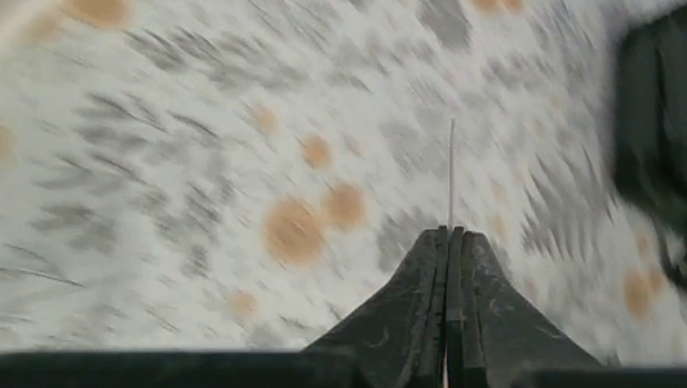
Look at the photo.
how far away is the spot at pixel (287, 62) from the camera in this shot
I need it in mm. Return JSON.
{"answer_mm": 425}

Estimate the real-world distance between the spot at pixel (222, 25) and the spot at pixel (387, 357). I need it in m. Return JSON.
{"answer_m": 0.354}

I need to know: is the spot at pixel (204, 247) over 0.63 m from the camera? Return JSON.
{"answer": false}

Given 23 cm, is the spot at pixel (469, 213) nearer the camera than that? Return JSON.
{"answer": false}

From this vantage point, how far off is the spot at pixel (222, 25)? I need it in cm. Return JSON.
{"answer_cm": 40.3}

